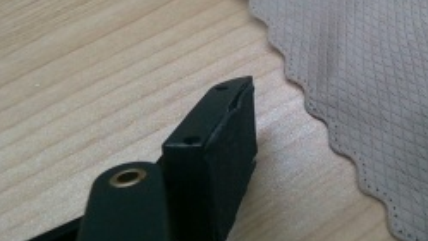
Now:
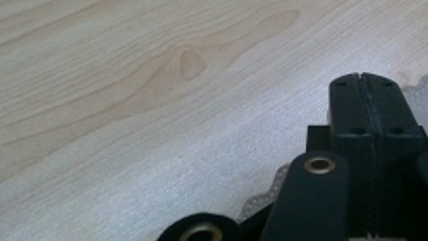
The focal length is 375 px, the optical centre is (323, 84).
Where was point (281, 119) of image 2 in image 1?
out of view
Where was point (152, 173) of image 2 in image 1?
out of view
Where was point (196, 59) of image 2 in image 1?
out of view
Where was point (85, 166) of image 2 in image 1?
out of view
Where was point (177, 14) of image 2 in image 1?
out of view
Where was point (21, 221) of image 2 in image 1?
out of view
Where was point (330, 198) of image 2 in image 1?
on the gripper
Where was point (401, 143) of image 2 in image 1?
on the gripper
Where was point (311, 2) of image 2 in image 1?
out of view
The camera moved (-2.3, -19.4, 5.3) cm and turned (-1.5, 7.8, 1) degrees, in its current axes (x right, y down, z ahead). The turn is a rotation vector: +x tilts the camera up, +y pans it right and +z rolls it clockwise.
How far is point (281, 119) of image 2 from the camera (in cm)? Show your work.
Same point in image 1: out of view, so can't triangulate
Depth ~ 15.9 cm
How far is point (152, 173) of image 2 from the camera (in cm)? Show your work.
Same point in image 1: out of view, so can't triangulate
Depth ~ 14.2 cm
